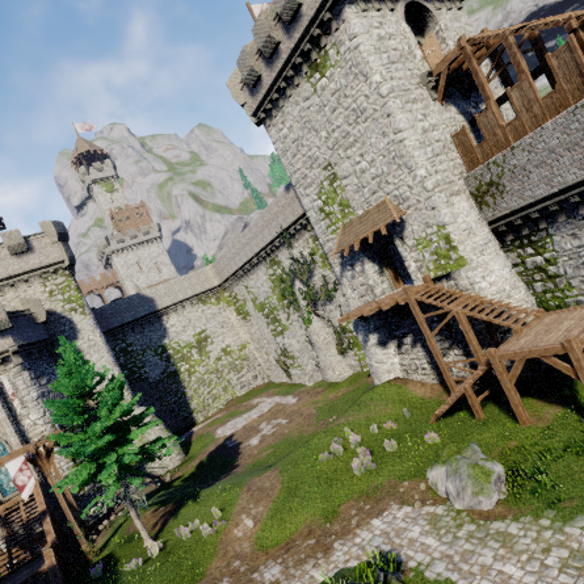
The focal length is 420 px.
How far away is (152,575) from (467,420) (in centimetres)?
1511

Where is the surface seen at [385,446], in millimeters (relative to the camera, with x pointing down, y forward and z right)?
(7265, 19210, 4380)

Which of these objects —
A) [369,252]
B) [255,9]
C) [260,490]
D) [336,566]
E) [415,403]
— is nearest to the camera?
[336,566]

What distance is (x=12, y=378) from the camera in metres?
30.0

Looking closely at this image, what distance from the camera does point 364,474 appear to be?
18.4m

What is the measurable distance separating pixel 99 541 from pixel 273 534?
13326 mm

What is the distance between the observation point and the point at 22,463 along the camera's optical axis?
20909 millimetres

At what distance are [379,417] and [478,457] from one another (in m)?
8.62

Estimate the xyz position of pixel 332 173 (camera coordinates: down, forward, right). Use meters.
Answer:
(-6.89, 24.96, 2.44)

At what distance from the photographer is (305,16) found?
2175 cm

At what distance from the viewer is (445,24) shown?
2342 cm

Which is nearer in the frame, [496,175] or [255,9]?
[496,175]

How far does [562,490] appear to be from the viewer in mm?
11960

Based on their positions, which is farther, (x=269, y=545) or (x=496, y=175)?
(x=496, y=175)

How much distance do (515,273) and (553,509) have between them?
444 inches

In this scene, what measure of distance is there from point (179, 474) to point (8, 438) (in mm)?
11825

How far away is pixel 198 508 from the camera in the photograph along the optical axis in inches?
872

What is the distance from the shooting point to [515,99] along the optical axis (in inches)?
694

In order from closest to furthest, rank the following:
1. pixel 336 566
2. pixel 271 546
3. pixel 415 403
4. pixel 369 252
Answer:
pixel 336 566
pixel 271 546
pixel 415 403
pixel 369 252

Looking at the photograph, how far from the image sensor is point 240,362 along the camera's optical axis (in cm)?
4960

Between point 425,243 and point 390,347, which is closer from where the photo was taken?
point 425,243

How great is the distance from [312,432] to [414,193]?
16.8m

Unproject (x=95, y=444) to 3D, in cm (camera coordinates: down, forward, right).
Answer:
(719, 1971, -921)
